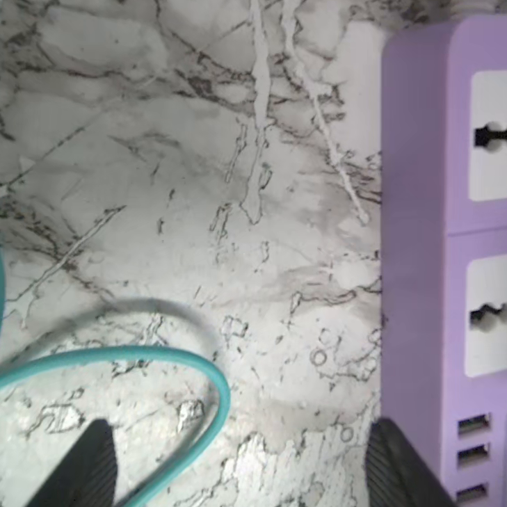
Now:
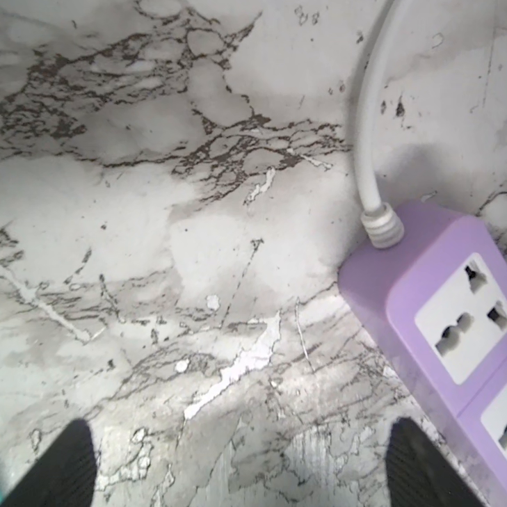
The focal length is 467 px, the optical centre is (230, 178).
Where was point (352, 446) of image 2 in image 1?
out of view
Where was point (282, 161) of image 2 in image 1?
out of view
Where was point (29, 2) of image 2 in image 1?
out of view
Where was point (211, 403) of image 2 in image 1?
hidden
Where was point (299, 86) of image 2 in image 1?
out of view
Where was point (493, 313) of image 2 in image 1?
moved
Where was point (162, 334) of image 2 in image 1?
hidden
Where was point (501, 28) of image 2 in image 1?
out of view
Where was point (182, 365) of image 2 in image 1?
hidden
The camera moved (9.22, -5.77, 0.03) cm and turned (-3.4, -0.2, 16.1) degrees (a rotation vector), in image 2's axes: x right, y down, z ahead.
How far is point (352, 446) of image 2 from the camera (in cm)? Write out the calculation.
Match in image 1: out of view, so can't triangulate
Estimated depth ≈ 19.0 cm
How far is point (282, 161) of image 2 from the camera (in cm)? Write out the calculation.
Match in image 1: out of view, so can't triangulate
Estimated depth ≈ 16.7 cm
